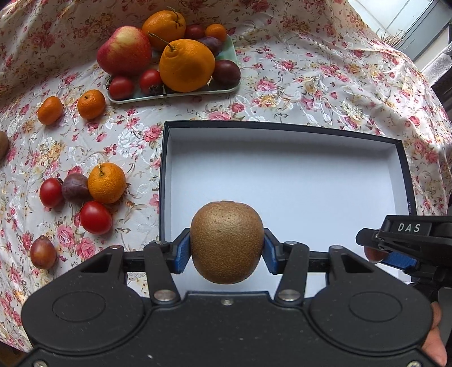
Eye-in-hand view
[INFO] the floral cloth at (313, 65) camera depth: 30.5 cm.
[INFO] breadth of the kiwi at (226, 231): 4.4 cm.
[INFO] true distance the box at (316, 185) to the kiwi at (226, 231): 16.3 cm.
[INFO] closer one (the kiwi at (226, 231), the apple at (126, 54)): The kiwi.
